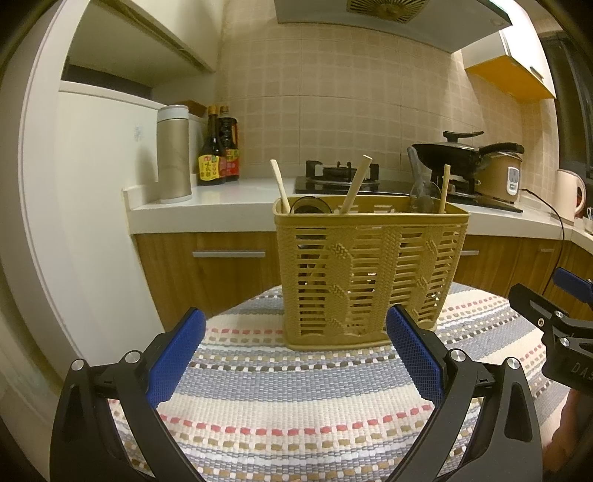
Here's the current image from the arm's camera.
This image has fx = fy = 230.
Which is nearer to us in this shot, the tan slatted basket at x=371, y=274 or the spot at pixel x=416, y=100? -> The tan slatted basket at x=371, y=274, it seems.
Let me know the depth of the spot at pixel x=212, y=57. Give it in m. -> Estimated at 0.654 metres.
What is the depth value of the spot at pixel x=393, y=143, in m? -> Approximately 0.840 metres.
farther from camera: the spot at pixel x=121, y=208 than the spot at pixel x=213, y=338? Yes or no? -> Yes
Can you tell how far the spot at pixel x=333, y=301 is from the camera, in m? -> It's 0.193 metres away.
